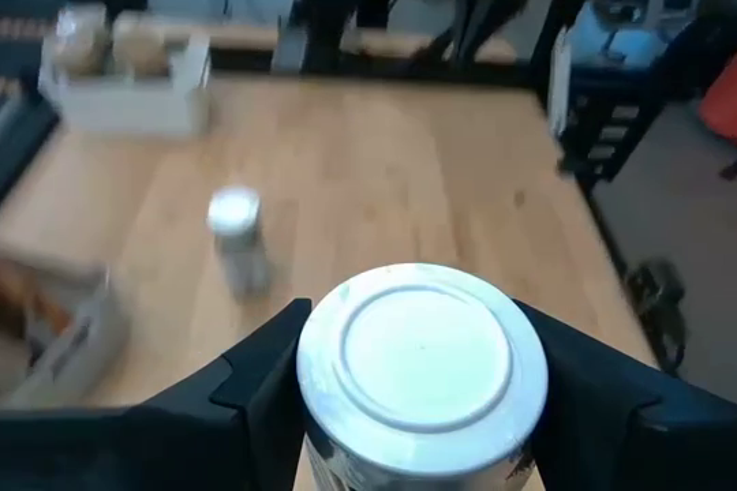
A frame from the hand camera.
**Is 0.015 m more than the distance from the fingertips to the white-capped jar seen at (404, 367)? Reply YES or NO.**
NO

